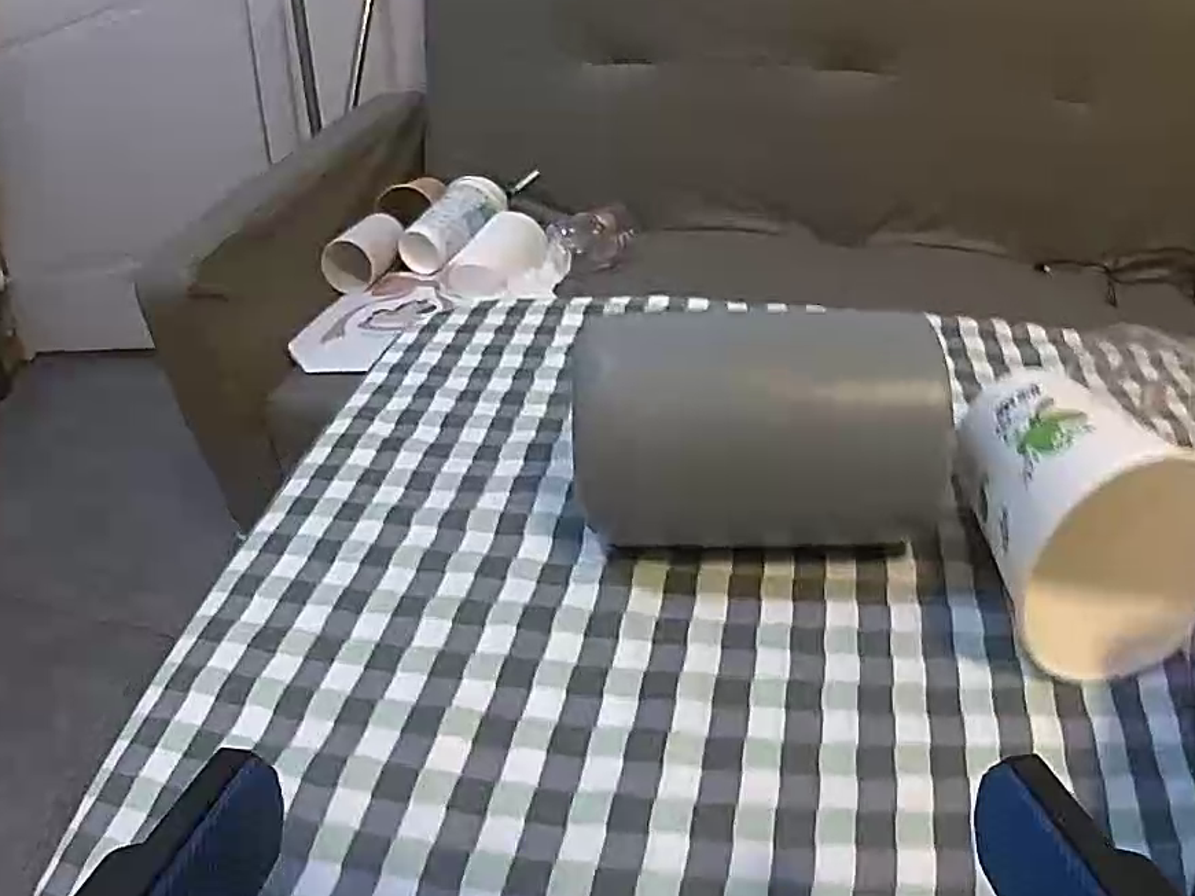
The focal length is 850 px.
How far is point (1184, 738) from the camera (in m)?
0.187
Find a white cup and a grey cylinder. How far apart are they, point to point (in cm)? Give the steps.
White cup: at (470, 201), depth ≈ 96.7 cm
Grey cylinder: at (714, 425), depth ≈ 21.8 cm
Gap across the image ≈ 42.1 cm
Depth gap = 96.7 - 21.8 = 74.9 cm
Straight-line distance = √(gap across the image² + depth gap²) = √(42.1² + 74.9²) = 85.9 cm
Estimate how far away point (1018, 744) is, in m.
0.193
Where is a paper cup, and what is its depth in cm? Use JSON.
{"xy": [356, 257], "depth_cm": 92.5}
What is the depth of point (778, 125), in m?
0.983
